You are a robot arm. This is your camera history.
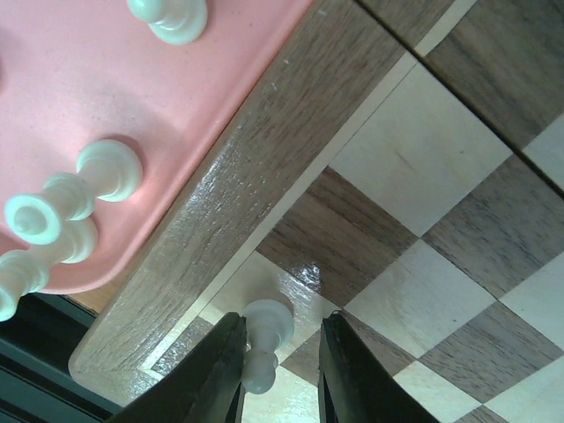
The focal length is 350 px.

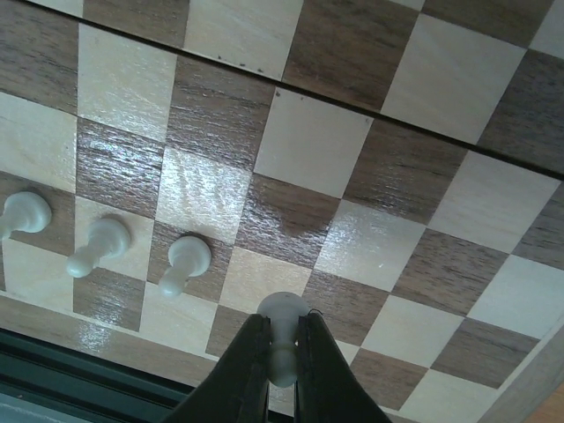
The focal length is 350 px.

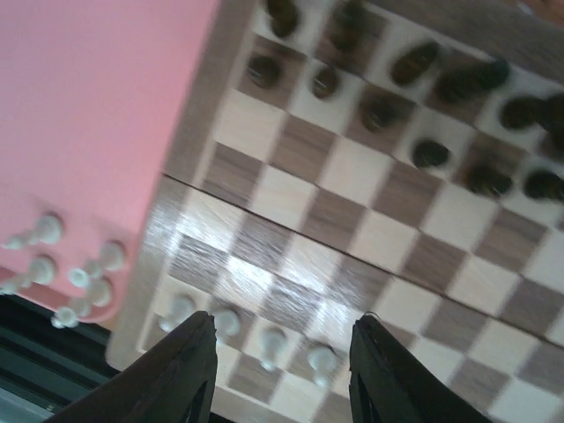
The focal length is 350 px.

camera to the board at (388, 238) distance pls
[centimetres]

19.2 cm

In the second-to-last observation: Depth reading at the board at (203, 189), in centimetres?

12.0 cm

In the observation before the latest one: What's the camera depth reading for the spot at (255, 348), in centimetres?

7.0 cm

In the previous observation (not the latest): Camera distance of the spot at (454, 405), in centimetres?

15.0 cm

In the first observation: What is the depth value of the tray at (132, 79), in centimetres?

9.7 cm

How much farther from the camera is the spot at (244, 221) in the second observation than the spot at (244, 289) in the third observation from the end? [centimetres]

2.5 cm

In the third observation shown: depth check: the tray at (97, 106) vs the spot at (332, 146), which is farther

the tray at (97, 106)

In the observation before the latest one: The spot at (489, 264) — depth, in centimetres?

12.0 cm

